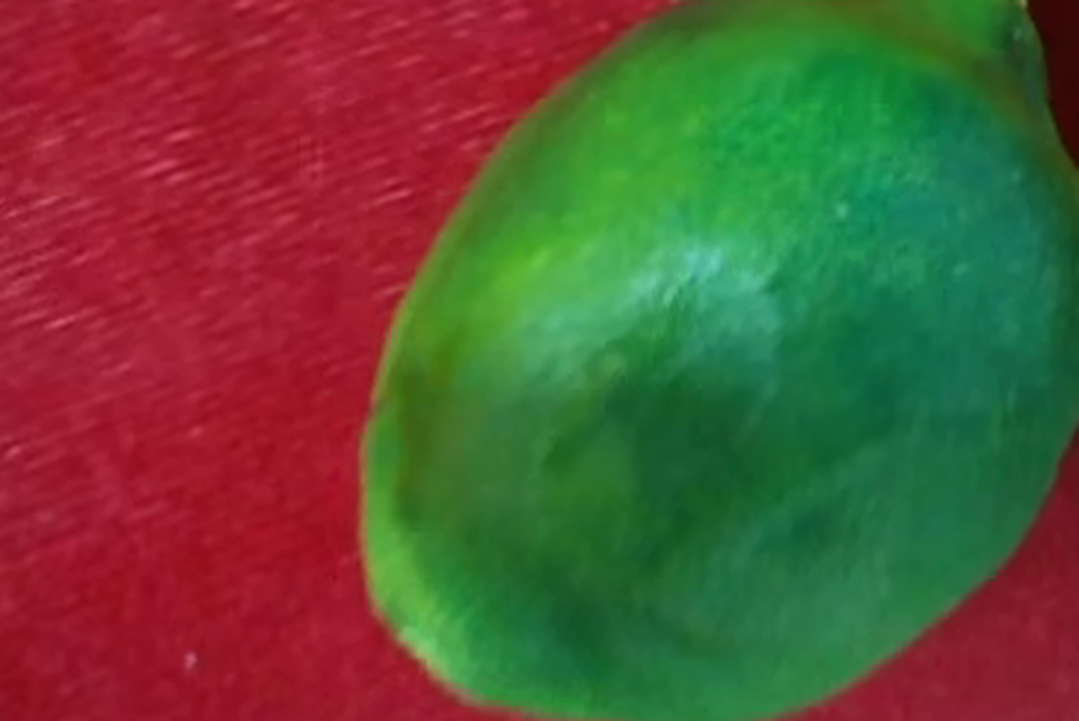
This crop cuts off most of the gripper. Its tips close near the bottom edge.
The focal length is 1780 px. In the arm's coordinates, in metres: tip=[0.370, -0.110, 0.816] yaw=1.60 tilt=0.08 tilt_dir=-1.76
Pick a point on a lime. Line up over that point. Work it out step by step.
Lime: at (739, 351)
Spot straight below the gripper: (601, 438)
Offset right in the image ≈ 0.012 m
Offset up in the image ≈ 0.009 m
Image right, in the arm's axes = (cos(yaw), sin(yaw)) = (cos(1.60), sin(1.60)) = (-0.029, 1.000)
Image up, in the arm's axes = (-sin(yaw), cos(yaw)) = (-1.000, -0.029)
Move = offset right × image right + offset up × image up = 0.012 × (-0.029, 1.000) + 0.009 × (-1.000, -0.029) = (-0.009, 0.012) m
Goal = tip + move = (0.370, -0.110) + (-0.009, 0.012) = (0.361, -0.098) m
Distance to move = √((-0.009)² + 0.012²) = 0.015 m
Lined up to begin with (within 0.02 m)? 0.015 < 0.02, so yes
